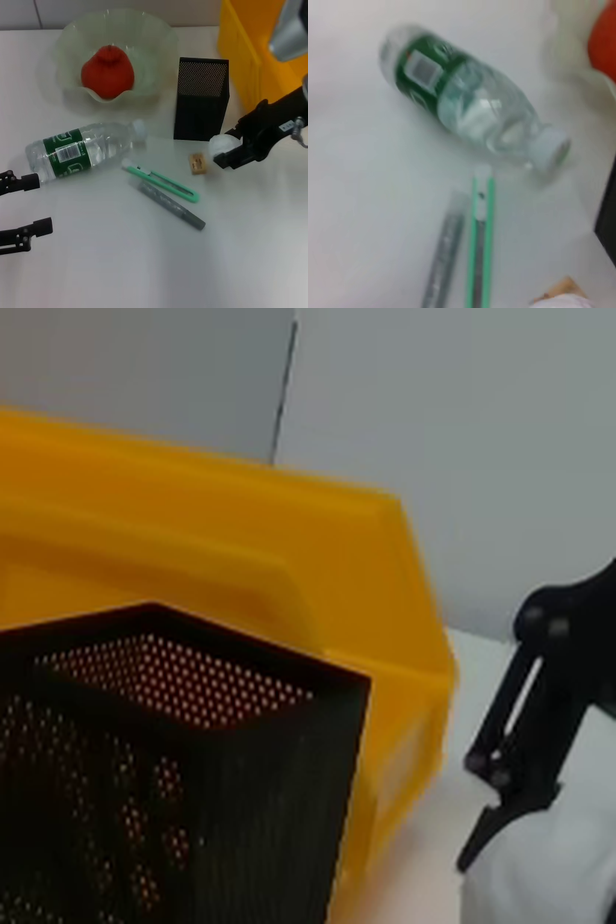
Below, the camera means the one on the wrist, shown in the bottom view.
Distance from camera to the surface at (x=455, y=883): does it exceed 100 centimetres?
No.
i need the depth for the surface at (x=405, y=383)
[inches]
38.8 inches.
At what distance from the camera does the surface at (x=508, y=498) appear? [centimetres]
97.3 centimetres.
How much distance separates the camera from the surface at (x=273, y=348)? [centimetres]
98.7 centimetres.
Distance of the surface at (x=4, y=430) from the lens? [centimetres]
67.5 centimetres.
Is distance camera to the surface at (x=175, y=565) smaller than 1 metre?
Yes.
